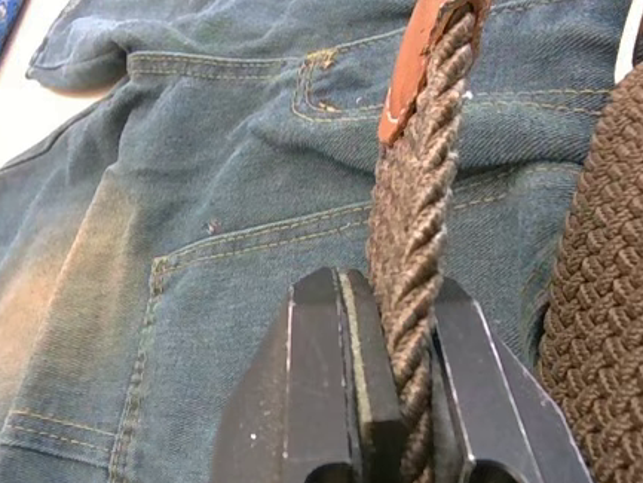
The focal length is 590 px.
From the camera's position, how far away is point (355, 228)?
200 mm

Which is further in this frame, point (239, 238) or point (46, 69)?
point (46, 69)

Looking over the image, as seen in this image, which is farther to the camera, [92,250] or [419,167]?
[92,250]

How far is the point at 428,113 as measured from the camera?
7.5 cm

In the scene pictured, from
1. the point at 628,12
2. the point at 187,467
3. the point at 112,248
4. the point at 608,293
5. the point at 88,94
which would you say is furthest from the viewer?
the point at 88,94

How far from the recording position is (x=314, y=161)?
226mm

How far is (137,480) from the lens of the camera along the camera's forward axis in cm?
21.9

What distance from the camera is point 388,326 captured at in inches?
2.68

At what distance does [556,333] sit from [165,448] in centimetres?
15.7

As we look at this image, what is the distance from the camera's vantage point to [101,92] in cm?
38.2

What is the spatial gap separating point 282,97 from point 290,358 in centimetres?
19.7

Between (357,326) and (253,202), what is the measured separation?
17.4 centimetres

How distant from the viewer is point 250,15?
0.957 ft

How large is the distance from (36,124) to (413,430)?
44.7 cm

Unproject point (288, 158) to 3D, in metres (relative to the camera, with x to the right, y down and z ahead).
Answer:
(-0.013, -0.033, 0.235)

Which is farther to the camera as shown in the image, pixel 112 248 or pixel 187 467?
pixel 112 248

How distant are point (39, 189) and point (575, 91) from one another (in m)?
0.328

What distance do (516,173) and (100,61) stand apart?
11.39 inches

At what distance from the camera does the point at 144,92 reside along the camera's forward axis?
31.3 centimetres

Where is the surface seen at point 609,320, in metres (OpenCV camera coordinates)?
(0.053, 0.014, 0.105)

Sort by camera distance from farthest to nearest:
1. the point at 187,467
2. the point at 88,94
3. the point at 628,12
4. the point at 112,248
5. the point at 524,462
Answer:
the point at 88,94 → the point at 112,248 → the point at 187,467 → the point at 628,12 → the point at 524,462

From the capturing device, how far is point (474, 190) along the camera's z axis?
0.585 ft

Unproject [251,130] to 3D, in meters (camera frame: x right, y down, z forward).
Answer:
(-0.030, -0.047, 0.253)
